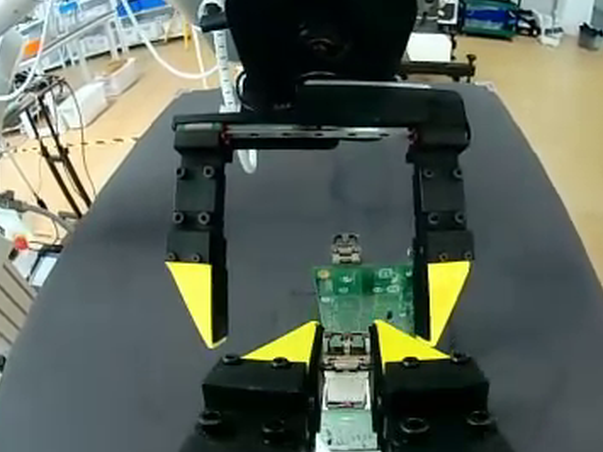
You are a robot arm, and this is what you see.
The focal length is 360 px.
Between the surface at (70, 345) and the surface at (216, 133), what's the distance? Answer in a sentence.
The surface at (216, 133) lies at a distance from the surface at (70, 345) of about 334 mm.
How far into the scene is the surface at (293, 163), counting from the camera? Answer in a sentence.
Measured from the camera, the surface at (293, 163) is 499 mm away.
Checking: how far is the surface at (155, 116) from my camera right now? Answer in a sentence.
In this image, the depth of the surface at (155, 116) is roughly 2435 mm.
